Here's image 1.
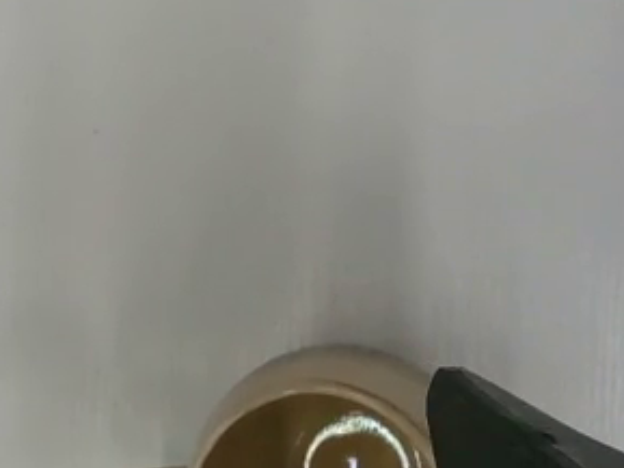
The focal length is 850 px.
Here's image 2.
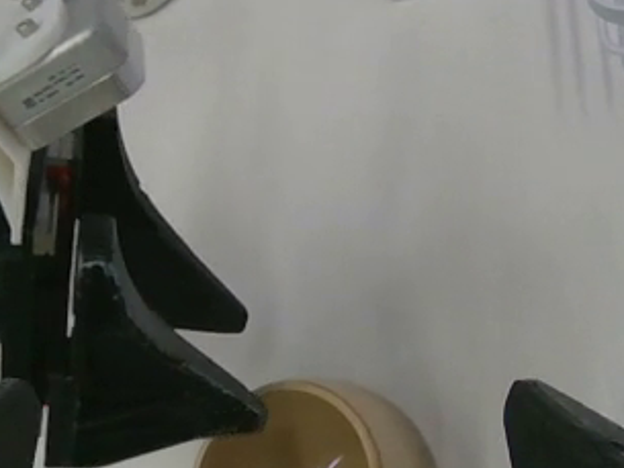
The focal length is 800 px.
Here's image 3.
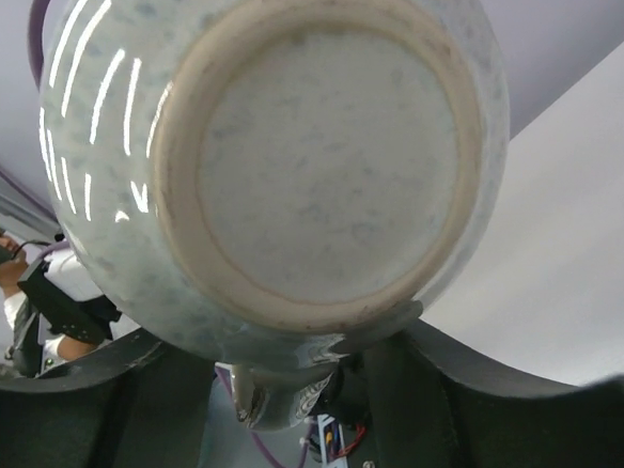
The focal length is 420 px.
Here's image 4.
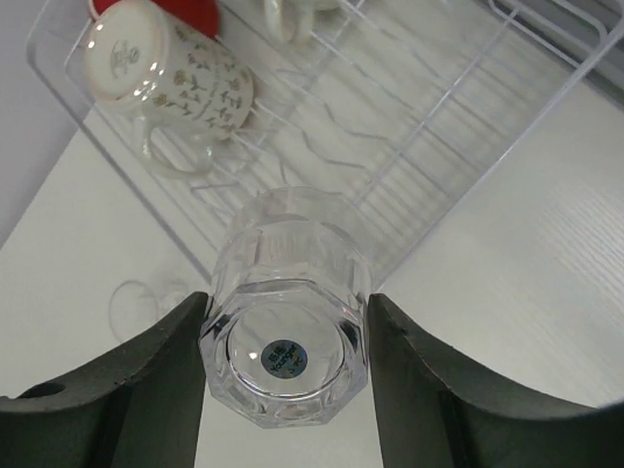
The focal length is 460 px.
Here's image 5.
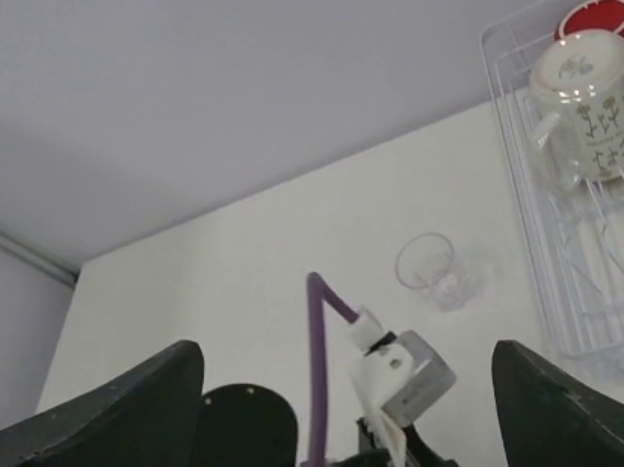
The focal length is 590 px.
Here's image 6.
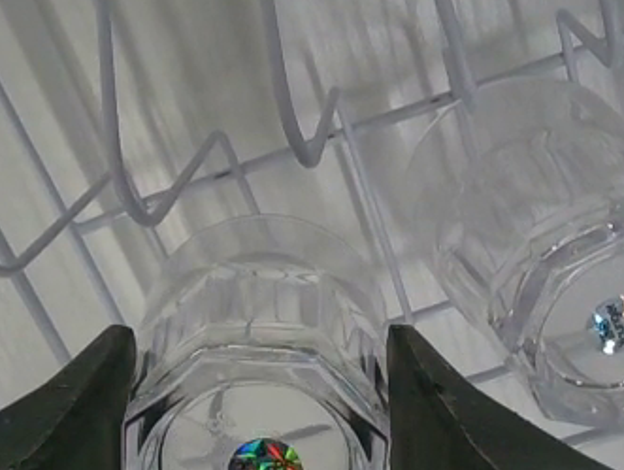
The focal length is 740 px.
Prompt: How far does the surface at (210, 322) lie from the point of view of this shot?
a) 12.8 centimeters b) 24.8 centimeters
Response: a) 12.8 centimeters

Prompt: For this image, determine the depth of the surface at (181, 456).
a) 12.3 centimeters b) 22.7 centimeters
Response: a) 12.3 centimeters

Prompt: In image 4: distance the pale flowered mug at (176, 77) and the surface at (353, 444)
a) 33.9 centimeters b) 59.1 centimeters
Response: a) 33.9 centimeters

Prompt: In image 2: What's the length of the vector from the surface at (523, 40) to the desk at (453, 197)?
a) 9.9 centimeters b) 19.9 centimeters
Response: a) 9.9 centimeters

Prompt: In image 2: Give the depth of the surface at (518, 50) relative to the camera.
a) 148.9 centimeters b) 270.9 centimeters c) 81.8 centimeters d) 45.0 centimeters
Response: d) 45.0 centimeters

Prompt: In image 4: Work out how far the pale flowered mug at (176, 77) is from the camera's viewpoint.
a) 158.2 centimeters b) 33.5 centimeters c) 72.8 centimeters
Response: b) 33.5 centimeters

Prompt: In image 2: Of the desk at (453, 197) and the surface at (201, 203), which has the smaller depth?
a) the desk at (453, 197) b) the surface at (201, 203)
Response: a) the desk at (453, 197)

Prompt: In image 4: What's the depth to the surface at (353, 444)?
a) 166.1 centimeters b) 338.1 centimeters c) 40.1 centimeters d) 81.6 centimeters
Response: c) 40.1 centimeters

